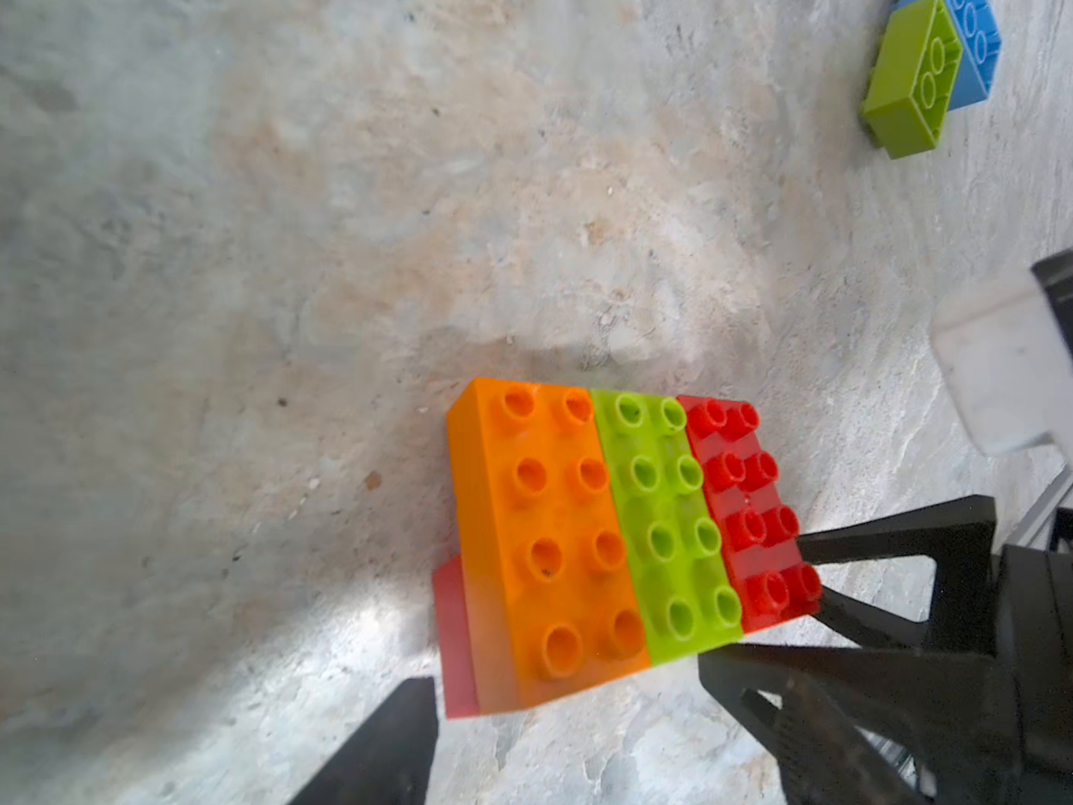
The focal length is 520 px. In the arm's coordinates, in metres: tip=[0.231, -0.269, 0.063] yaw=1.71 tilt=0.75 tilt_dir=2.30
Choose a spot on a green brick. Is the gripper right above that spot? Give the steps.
Green brick: pixel (686, 597)
Spot straight below the gripper: (590, 676)
Gap right in the image: about 0.030 m
Gap up in the image: about 0.005 m
Image right, in the arm's axes = (cos(yaw), sin(yaw)) = (cos(1.71), sin(1.71)) = (-0.139, 0.990)
Image up, in the arm's axes = (-sin(yaw), cos(yaw)) = (-0.990, -0.139)
Move = gap right * image right + gap up * image up = 0.030 * (-0.139, 0.990) + 0.005 * (-0.990, -0.139) = (-0.009, 0.029) m
Goal = tip + move = (0.231, -0.269) + (-0.009, 0.029) = (0.222, -0.240) m
Length of the move = sqrt((-0.009)^2 + 0.029^2) = 0.030 m
Lined up (within 0.02 m)? 0.030 >= 0.02, so no
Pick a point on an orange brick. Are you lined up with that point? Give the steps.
Orange brick: pixel (547, 584)
Spot straight below the gripper: (590, 676)
Gap right in the image: about -0.005 m
Gap up in the image: about 0.017 m
Image right, in the arm's axes = (cos(yaw), sin(yaw)) = (cos(1.71), sin(1.71)) = (-0.139, 0.990)
Image up, in the arm's axes = (-sin(yaw), cos(yaw)) = (-0.990, -0.139)
Move = gap right * image right + gap up * image up = -0.005 * (-0.139, 0.990) + 0.017 * (-0.990, -0.139) = (-0.016, -0.007) m
Goal = tip + move = (0.231, -0.269) + (-0.016, -0.007) = (0.215, -0.276) m
Length of the move = sqrt((-0.016)^2 + (-0.007)^2) = 0.017 m
Lined up (within 0.02 m)? 0.017 < 0.02, so yes
